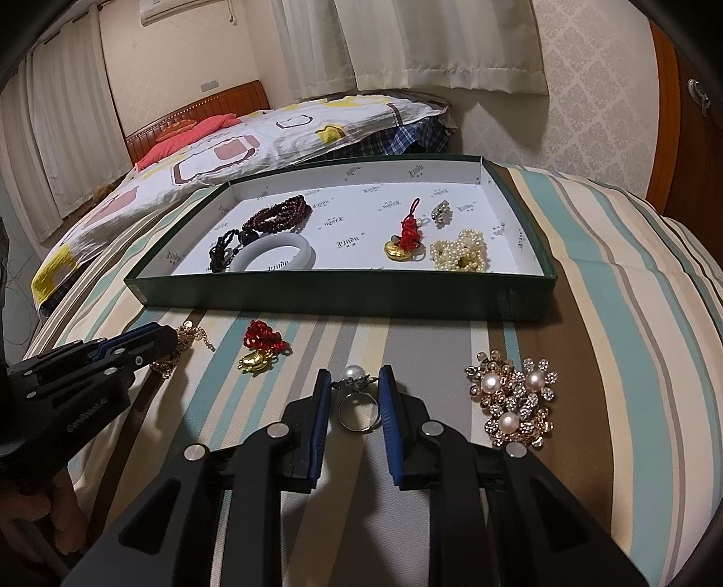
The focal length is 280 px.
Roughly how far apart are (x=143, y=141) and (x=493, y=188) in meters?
2.817

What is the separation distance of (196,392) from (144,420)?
0.047 metres

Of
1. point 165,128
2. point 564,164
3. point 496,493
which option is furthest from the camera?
point 165,128

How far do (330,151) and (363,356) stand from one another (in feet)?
2.359

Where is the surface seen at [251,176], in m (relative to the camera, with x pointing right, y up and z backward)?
(-0.135, 0.177, -0.320)

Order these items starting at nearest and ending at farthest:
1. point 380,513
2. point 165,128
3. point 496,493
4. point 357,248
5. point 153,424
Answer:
point 496,493, point 380,513, point 153,424, point 357,248, point 165,128

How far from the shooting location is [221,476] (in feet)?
0.201

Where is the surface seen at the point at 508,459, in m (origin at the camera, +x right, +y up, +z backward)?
(0.043, -0.042, -0.060)

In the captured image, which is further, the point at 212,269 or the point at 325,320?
the point at 212,269

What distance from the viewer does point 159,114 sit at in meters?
1.558

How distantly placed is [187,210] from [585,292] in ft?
1.731

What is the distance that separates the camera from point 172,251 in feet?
0.824

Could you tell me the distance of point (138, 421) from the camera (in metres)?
0.129

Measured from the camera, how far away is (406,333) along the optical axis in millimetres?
150

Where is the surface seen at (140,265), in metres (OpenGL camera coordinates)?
(-0.208, 0.043, -0.211)

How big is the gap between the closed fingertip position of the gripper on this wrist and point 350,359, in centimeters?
1.8

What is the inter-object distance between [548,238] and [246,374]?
0.248m

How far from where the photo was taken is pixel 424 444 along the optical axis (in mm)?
74

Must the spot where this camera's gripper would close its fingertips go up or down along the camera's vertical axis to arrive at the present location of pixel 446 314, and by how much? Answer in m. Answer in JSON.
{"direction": "up", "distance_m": 0.034}

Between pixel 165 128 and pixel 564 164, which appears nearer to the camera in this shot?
pixel 564 164

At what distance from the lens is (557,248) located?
0.580 ft

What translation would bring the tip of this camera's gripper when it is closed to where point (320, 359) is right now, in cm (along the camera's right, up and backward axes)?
(-1.9, 1.0, -1.8)

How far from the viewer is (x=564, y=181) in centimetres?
26.3

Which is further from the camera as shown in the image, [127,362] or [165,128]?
[165,128]

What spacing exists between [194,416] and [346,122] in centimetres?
82.9

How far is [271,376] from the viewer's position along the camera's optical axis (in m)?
0.143

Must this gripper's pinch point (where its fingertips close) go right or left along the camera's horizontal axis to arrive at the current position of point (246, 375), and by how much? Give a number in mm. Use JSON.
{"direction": "left", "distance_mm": 61}
